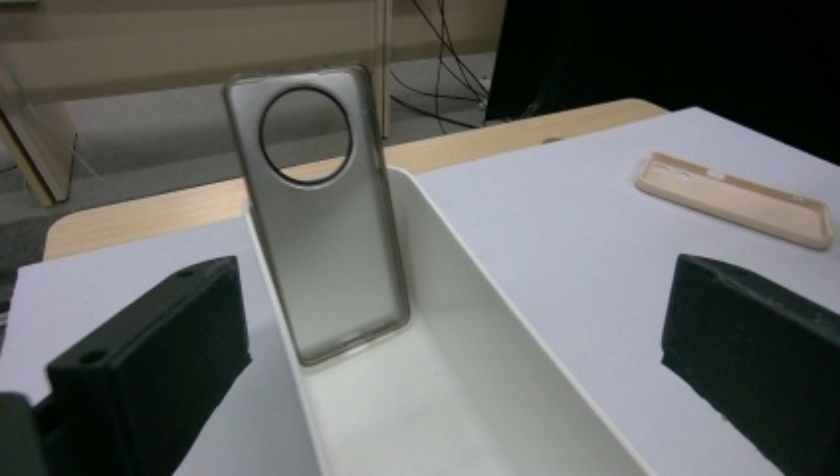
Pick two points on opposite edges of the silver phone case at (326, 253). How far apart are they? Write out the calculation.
Actual span ≈ 16.4 cm
Edge pixels: (295, 72), (344, 352)
Apparent span = √((344 − 295)² + (352 − 72)²) = 284 px
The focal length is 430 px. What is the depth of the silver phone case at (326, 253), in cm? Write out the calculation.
Distance = focal length × actual span ÷ apparent span = 430 × 16.4 ÷ 284 = 24.8 cm
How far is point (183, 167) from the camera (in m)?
1.661
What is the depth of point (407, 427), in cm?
23.6
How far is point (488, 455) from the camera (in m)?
0.227
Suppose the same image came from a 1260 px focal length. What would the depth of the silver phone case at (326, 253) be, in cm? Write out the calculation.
Distance = focal length × actual span ÷ apparent span = 1260 × 16.4 ÷ 284 = 72.8 cm
